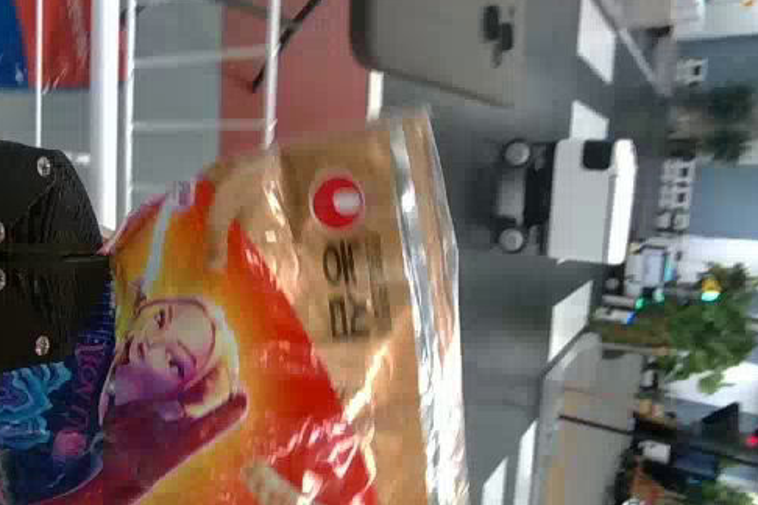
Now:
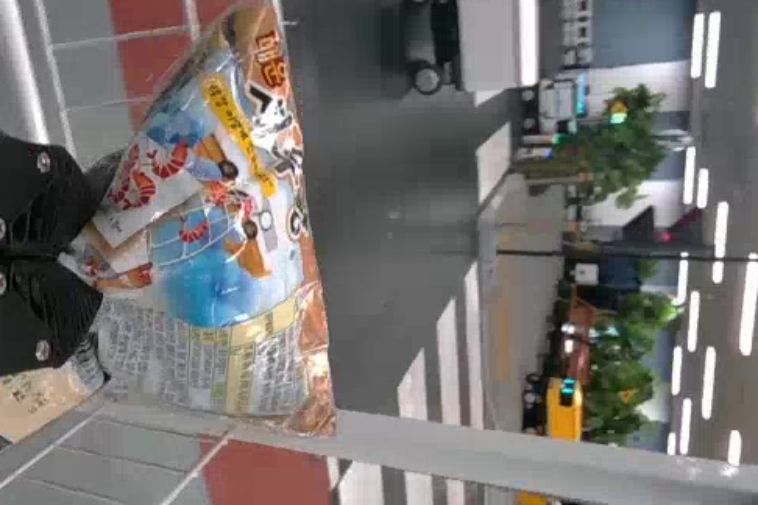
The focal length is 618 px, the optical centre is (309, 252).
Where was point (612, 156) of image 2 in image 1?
[699, 335]
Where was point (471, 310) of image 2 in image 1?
[523, 472]
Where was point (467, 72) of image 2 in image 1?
[553, 239]
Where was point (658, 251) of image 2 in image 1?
[742, 455]
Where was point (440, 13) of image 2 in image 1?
[534, 178]
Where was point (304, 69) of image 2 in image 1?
hidden
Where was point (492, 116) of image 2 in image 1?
[574, 272]
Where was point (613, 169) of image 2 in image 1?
[699, 349]
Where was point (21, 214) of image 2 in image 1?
on the gripper
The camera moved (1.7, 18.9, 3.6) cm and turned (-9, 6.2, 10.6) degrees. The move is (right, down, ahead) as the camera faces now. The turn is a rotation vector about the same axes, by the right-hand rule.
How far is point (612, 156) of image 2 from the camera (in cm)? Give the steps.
Match in image 1: (699, 335)
Lens distortion: small
Without the rotation = (699, 335) rotated by (9, -6.2, -10.6) degrees = (611, 173)
Parallax in y = 173 - 156 = 17 px
Pixels from centre = 173 - 252 = -79 px
Depth = (focal length * move down - pixels from centre * move ahead) / parallax = (618 * 18.9 - (-79) * 3.6) / 17 = (11680.2 - (-284.4)) / 17 = 11964.6 / 17 = 703.8 cm
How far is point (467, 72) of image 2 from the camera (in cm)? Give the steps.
Match in image 1: (553, 239)
Lens distortion: small
Without the rotation = (553, 239) rotated by (9, -6.2, -10.6) degrees = (468, 105)
Parallax in y = 105 - 72 = 33 px
Pixels from centre = 105 - 252 = -147 px
Depth = (focal length * move down - pixels from centre * move ahead) / parallax = (618 * 18.9 - (-147) * 3.6) / 33 = (11680.2 - (-529.2)) / 33 = 12209.4 / 33 = 370.0 cm
